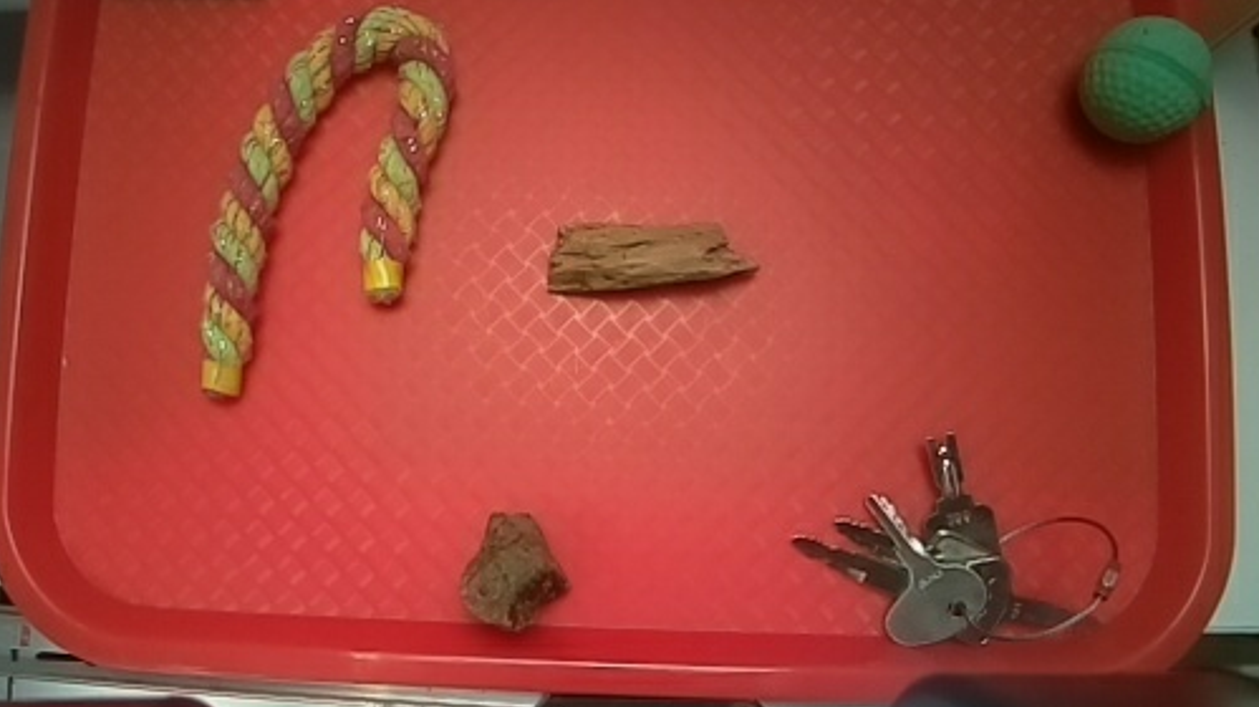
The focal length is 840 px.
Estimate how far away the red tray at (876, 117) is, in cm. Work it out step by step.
Real span ≈ 42.4 cm
Edge pixels: (3, 268), (1222, 268)
Apparent span = 1222 - 3 = 1219 px
Distance = focal length · real span / apparent span = 840 · 42.4 / 1219 = 29.2 cm
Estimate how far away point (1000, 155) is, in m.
0.291
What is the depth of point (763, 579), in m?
0.280
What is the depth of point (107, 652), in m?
0.276
